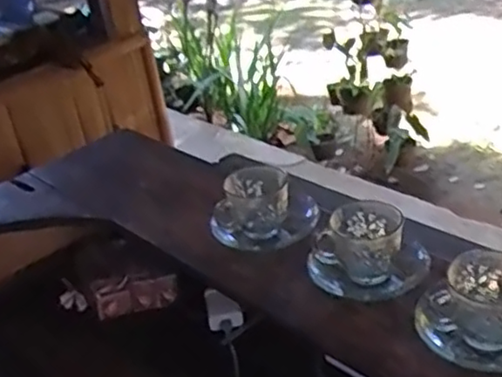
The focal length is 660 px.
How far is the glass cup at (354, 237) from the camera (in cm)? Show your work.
Endpoints: (315, 241), (402, 241)
Real span: about 9.9 cm
Span in pixels = 402 - 315 = 87 px
Distance from the camera = focal length * real span / span in pixels = 660 * 9.9 / 87 = 75.1 cm
